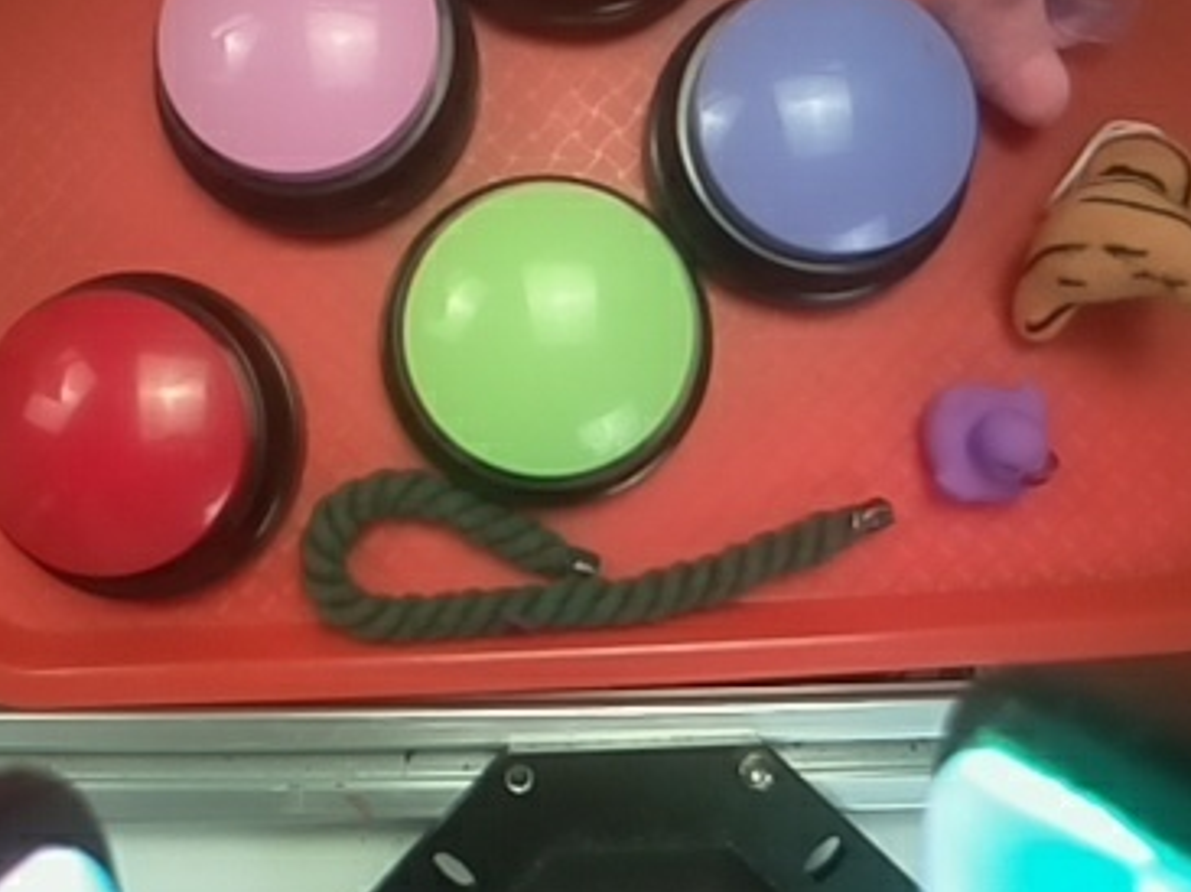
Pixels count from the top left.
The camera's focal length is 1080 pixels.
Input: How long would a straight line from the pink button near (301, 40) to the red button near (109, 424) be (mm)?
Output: 106 mm
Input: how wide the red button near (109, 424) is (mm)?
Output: 72 mm
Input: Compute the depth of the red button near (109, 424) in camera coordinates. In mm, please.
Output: 259 mm
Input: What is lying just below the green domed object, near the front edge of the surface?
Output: A dark green rope
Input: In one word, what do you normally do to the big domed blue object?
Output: Press
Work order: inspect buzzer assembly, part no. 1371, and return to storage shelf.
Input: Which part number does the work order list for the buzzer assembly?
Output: Part no. 1371
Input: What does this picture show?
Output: A red tray holding several large coloured push buttons, a piece of dark green rope and a few small toy-like objects, seen from above.
